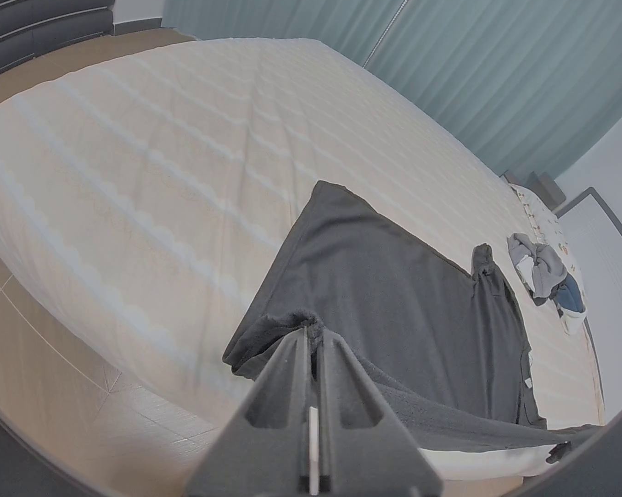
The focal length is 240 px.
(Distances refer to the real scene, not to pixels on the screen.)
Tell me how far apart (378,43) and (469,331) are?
156.4 centimetres

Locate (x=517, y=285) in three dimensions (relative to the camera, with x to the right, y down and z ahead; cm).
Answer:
(58.3, 12.5, 54.7)

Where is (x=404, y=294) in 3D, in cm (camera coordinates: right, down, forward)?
(13.1, 6.7, 32.3)

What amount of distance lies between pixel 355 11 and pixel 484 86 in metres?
0.938

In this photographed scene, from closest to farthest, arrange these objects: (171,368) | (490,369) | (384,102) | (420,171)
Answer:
(171,368) < (490,369) < (420,171) < (384,102)

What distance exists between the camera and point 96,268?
171mm

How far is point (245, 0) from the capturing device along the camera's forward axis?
3.503ft

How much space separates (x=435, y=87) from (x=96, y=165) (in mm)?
1690

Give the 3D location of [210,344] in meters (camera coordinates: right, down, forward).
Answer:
(-0.088, 0.086, 0.197)

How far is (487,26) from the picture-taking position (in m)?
0.791

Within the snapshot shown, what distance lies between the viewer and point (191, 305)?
20.3 cm

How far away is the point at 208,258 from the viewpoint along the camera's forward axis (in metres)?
0.230

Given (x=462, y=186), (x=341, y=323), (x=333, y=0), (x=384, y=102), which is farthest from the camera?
(x=333, y=0)

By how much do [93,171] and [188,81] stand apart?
0.275m

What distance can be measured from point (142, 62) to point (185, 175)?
0.329 m

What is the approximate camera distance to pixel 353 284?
0.292 m

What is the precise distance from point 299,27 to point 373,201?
153.6cm

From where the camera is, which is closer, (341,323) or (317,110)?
(341,323)

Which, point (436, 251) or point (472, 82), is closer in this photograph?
point (436, 251)

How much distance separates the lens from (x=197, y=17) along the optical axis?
4.051 ft

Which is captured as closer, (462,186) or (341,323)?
(341,323)

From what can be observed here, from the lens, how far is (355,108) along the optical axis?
24.09 inches

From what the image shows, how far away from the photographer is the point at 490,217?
0.697 meters
